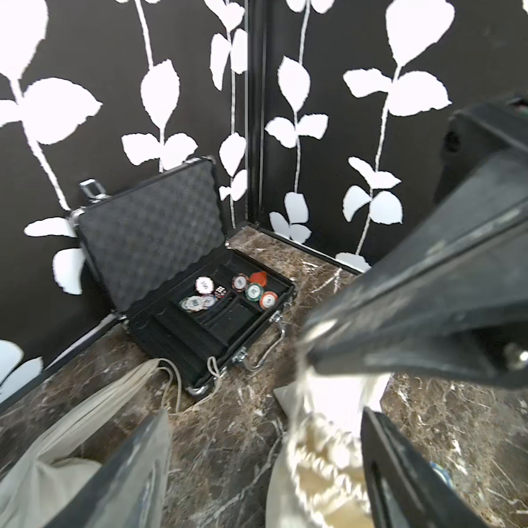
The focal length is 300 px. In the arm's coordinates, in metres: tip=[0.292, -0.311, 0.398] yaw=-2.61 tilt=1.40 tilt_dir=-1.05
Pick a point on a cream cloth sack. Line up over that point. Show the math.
Cream cloth sack: pixel (46, 477)
Spot straight below the gripper: below the picture
Offset right in the picture: about -0.215 m
Offset up in the picture: about 0.072 m
Picture right, in the arm's axes = (cos(yaw), sin(yaw)) = (cos(-2.61), sin(-2.61)) = (-0.862, -0.507)
Picture up, in the arm's axes = (-sin(yaw), cos(yaw)) = (0.507, -0.862)
Move = offset right * picture right + offset up * picture up = -0.215 * (-0.862, -0.507) + 0.072 * (0.507, -0.862) = (0.222, 0.047) m
Target = tip + move = (0.292, -0.311) + (0.222, 0.047) = (0.514, -0.264) m
Distance to move = sqrt(0.222^2 + 0.047^2) = 0.227 m
Lined up to begin with (within 0.02 m)? 0.227 >= 0.02, so no
